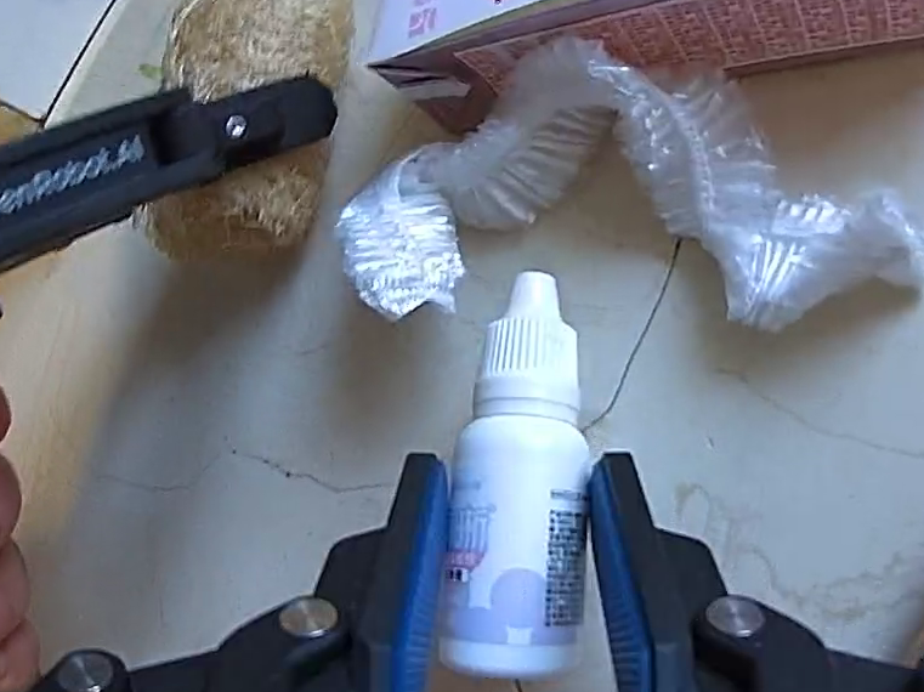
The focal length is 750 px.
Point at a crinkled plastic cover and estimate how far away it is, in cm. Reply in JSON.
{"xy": [645, 158], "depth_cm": 14.4}
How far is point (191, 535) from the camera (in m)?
0.197
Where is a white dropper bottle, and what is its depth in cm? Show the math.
Position in the image: (522, 514)
Edges: (451, 470), (588, 480)
Apparent size = sqrt((588 - 451)^2 + (480 - 470)^2) = 137 px
True size ≈ 2.2 cm
Depth = focal length * true size / apparent size = 750 * 2.2 / 137 = 12.0 cm
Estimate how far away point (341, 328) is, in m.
0.191
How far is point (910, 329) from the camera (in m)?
0.122
